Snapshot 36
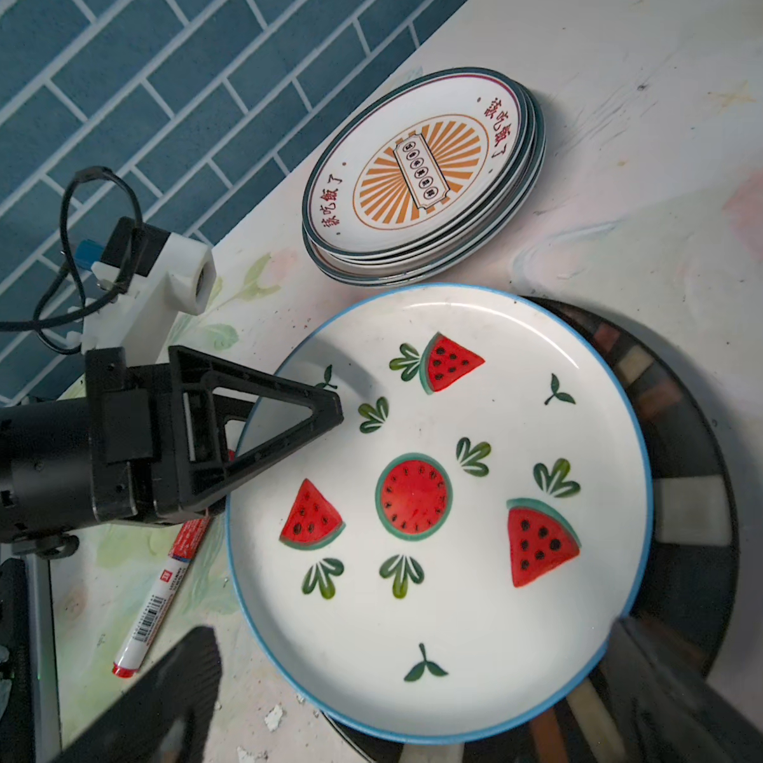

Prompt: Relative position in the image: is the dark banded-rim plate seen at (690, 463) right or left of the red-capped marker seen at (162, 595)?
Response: right

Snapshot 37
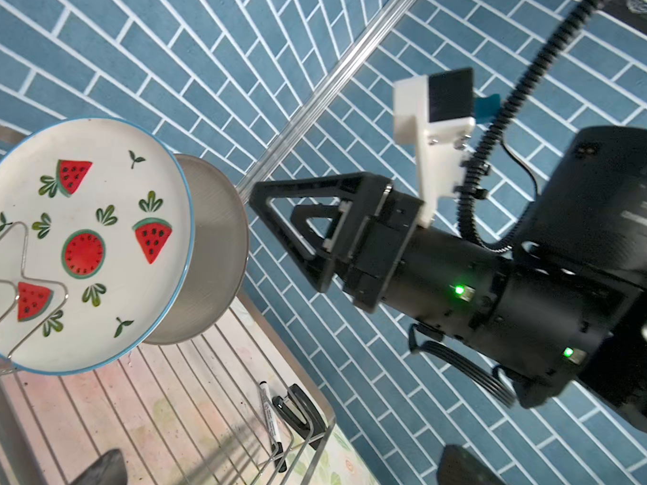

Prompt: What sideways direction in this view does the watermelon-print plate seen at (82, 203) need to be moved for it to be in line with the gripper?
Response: right

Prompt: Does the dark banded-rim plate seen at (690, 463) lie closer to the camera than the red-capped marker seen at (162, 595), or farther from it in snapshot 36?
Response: closer

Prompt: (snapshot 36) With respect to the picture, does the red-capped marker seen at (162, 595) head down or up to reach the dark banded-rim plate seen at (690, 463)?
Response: up

